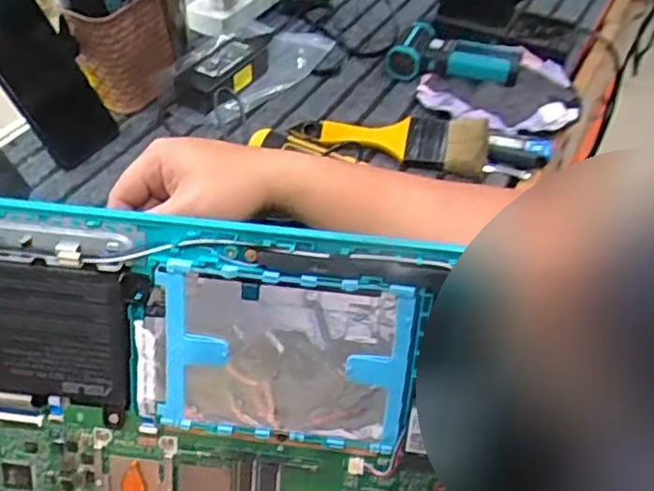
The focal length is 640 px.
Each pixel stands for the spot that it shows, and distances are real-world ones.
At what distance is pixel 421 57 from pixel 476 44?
6.3cm

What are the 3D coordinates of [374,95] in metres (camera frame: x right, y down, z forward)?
(0.053, -0.167, 0.715)

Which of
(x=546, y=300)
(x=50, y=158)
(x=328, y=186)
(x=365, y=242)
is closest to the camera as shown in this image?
(x=365, y=242)

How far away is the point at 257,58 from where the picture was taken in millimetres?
713

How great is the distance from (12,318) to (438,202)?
31.1 cm

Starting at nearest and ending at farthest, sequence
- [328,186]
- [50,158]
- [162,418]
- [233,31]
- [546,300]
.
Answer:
1. [162,418]
2. [328,186]
3. [546,300]
4. [50,158]
5. [233,31]

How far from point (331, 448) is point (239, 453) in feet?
0.13

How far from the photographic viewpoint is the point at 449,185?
488 mm

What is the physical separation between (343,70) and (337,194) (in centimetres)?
30.4

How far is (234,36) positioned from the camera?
0.74m

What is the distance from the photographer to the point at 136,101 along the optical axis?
0.66 meters

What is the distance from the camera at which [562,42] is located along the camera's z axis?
31.12 inches

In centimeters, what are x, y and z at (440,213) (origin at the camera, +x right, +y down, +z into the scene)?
(8.6, -2.4, 48.3)

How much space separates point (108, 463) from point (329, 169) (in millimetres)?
265

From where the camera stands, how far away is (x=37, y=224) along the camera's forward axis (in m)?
0.25

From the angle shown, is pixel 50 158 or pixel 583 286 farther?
pixel 50 158

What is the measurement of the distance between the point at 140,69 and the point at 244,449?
0.48 metres

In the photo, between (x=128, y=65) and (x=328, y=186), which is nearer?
(x=328, y=186)

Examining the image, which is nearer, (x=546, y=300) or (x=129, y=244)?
(x=129, y=244)

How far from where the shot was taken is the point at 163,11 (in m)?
0.66

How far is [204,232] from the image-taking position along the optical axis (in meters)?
0.25

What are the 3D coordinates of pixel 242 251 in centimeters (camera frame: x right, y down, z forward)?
(-3.3, 0.2, 24.8)

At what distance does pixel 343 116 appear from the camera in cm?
69.0
